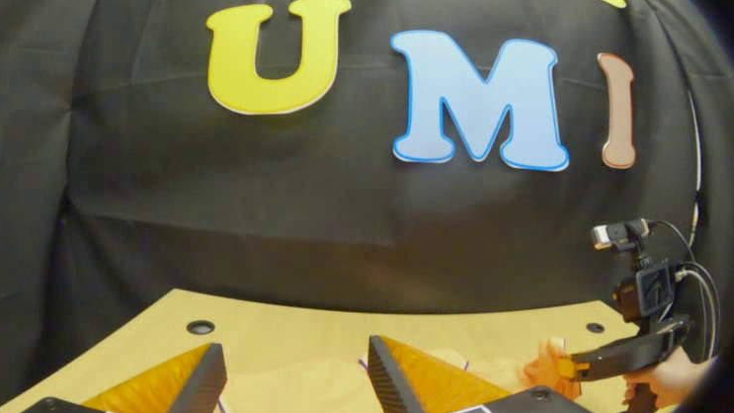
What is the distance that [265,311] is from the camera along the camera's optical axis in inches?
24.10

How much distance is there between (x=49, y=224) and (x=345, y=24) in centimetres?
100.6

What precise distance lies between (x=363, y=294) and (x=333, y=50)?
1.987 feet

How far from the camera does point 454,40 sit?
2.013 feet

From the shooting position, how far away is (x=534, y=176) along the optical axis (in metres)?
0.624

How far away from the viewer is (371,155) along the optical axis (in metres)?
0.630

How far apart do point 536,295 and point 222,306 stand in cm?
75.8

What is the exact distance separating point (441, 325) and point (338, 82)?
0.616m

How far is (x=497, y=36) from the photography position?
23.99 inches

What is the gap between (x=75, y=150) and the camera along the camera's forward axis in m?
0.602

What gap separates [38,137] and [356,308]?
1.005m

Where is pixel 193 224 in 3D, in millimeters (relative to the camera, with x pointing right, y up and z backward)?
(-388, -48, -631)

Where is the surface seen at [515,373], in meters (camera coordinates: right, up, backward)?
(0.275, -0.315, -0.428)

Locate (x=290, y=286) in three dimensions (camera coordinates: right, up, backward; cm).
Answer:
(-16.0, -19.8, -65.3)

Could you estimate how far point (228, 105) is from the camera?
619 mm

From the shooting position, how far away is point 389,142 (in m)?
0.631

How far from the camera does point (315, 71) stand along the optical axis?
619 mm

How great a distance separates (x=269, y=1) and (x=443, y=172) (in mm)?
622
